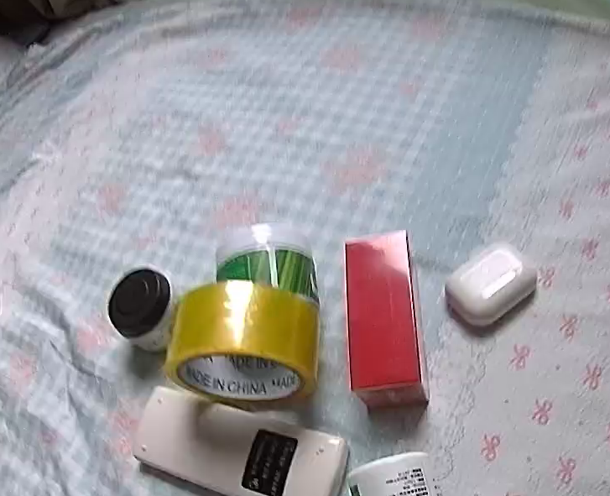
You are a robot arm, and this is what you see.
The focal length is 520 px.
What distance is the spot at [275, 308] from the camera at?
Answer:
295 millimeters
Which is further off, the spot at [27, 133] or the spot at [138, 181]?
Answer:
the spot at [27, 133]
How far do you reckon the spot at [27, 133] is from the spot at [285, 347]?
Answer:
647 millimeters
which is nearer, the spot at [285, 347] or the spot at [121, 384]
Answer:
the spot at [285, 347]
